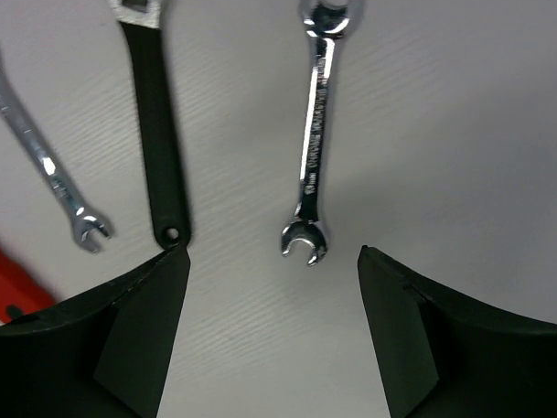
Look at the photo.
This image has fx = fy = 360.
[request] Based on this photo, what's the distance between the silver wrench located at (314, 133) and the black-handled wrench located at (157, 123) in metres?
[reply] about 0.088 m
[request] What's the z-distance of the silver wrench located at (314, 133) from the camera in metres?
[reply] about 0.199 m
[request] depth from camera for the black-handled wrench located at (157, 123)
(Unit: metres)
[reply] about 0.200 m
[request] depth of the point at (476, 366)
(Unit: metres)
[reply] about 0.064 m
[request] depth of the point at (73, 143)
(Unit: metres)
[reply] about 0.214 m
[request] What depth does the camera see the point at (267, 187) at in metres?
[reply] about 0.209 m
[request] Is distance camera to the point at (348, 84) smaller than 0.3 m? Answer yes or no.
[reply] yes
